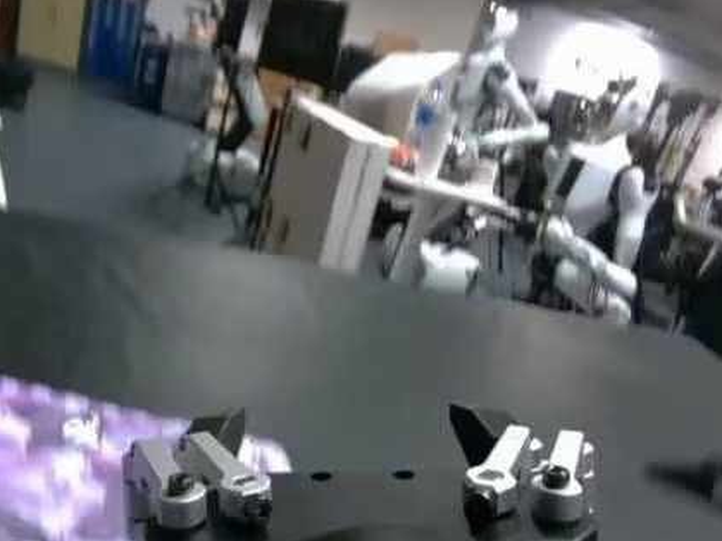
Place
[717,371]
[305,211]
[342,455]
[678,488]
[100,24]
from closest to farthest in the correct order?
[342,455], [678,488], [717,371], [305,211], [100,24]

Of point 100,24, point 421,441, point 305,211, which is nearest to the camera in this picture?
point 421,441

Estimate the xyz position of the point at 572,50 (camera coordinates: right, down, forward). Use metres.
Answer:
(2.136, -2.221, 5.888)

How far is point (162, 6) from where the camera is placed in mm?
6118

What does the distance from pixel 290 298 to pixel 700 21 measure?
623.7 centimetres

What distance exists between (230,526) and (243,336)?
1.382 ft

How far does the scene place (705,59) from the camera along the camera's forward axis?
550.6 centimetres

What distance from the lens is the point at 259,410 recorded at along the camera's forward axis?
448mm

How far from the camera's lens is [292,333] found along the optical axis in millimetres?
602

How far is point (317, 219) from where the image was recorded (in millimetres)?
1603

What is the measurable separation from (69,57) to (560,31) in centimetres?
523.0

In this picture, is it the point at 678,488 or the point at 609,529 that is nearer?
the point at 609,529

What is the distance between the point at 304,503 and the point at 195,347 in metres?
0.381

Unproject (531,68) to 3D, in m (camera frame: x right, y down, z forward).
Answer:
(1.753, -2.090, 5.994)

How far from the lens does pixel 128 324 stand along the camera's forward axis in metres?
0.515

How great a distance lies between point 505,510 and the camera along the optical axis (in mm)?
160

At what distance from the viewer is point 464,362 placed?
0.666 meters

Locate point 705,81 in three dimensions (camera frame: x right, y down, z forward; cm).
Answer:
(323.9, -177.4, 552.9)

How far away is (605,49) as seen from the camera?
5.798m

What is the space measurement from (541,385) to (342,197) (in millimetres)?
883

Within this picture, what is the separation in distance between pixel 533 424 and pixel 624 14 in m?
6.257

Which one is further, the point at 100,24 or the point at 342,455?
the point at 100,24

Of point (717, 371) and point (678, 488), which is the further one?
point (717, 371)
